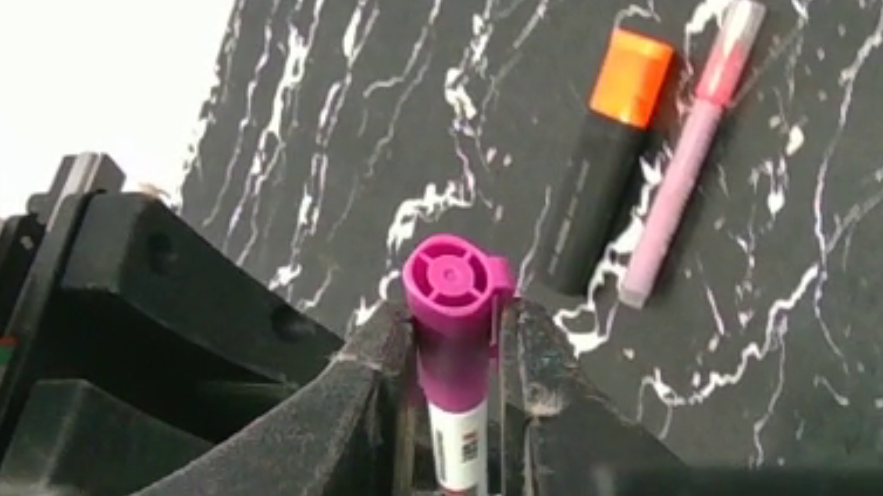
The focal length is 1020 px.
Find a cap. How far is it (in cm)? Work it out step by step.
Location: (635, 66)
Opposite edges: (618, 119), (646, 35)
Apparent span = √((646 − 618)² + (119 − 35)²) = 89 px
True span ≈ 3.4 cm
Depth = focal length × true span ÷ apparent span = 1020 × 3.4 ÷ 89 = 39.0 cm
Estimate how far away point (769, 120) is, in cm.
35.9
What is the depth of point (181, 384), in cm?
19.8
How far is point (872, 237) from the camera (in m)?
0.32
